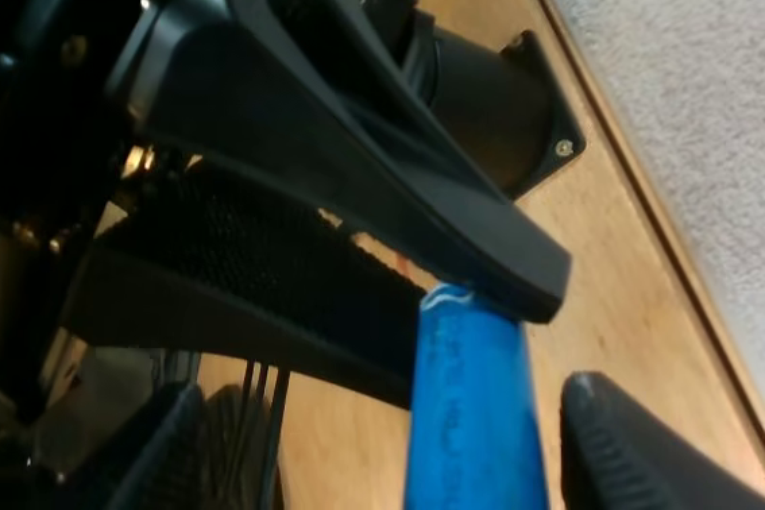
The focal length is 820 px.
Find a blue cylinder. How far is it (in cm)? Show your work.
Pixel: (475, 459)
Edges: (413, 397), (532, 397)
Size in pixels = 532 - 413 = 119 px
Physical size ≈ 1.6 cm
Distance from the camera = focal length · physical size / size in pixels = 820 · 1.6 / 119 = 11.0 cm
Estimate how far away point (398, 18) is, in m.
0.339
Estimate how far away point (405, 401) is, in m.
0.138
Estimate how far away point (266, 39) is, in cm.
11.7
